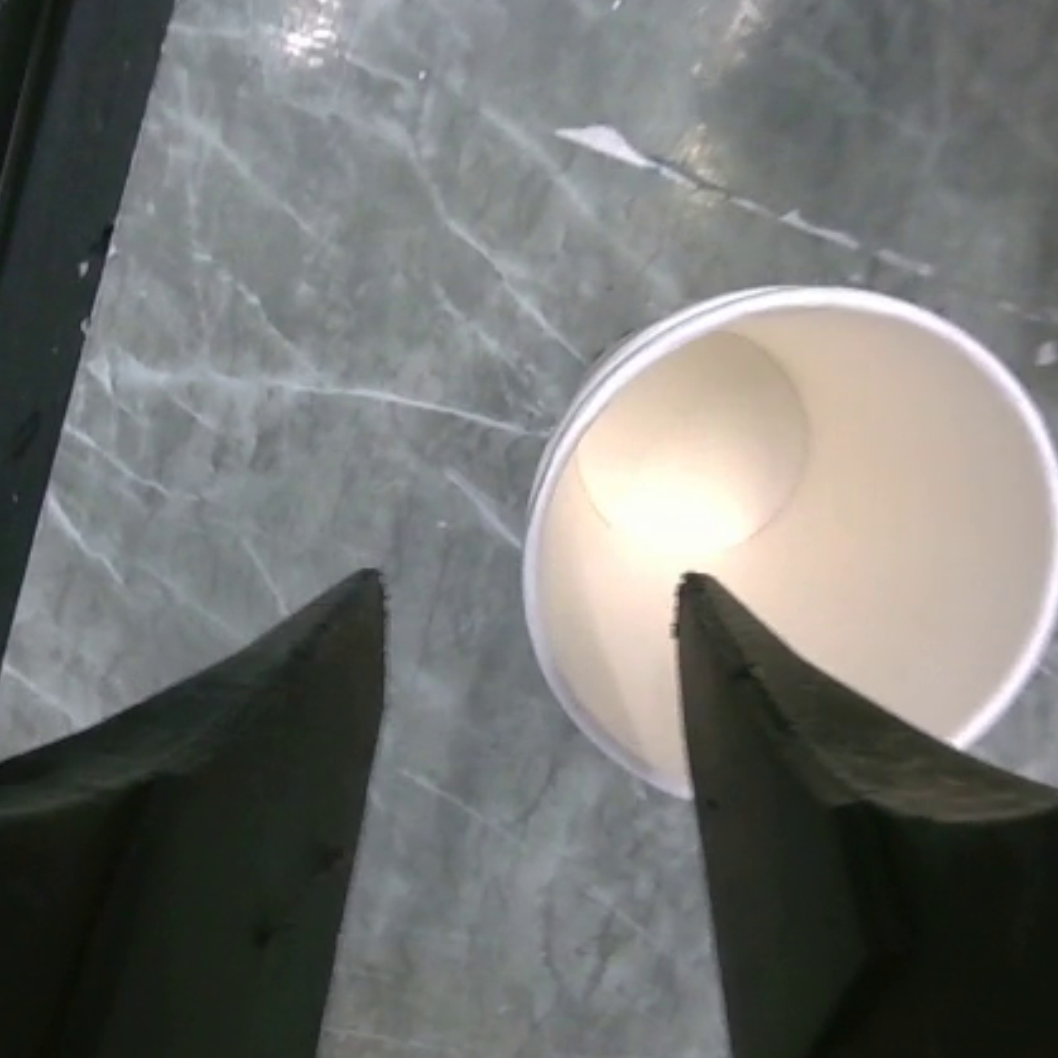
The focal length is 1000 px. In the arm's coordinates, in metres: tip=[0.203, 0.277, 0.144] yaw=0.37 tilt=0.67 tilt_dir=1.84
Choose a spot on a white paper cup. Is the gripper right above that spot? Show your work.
White paper cup: at (829, 450)
Going straight down, the gripper lands at: (514, 443)
Offset right in the image ≈ 0.080 m
Offset up in the image ≈ 0.002 m
Image right, in the arm's axes = (cos(yaw), sin(yaw)) = (cos(0.37), sin(0.37)) = (0.932, 0.362)
Image up, in the arm's axes = (-sin(yaw), cos(yaw)) = (-0.362, 0.932)
Move = offset right × image right + offset up × image up = 0.080 × (0.932, 0.362) + 0.002 × (-0.362, 0.932) = (0.074, 0.031) m
Goal = tip + move = (0.203, 0.277) + (0.074, 0.031) = (0.277, 0.308) m
Distance to move = √(0.074² + 0.031²) = 0.080 m
Lined up (within 0.02 m)? 0.080 ≥ 0.02, so no
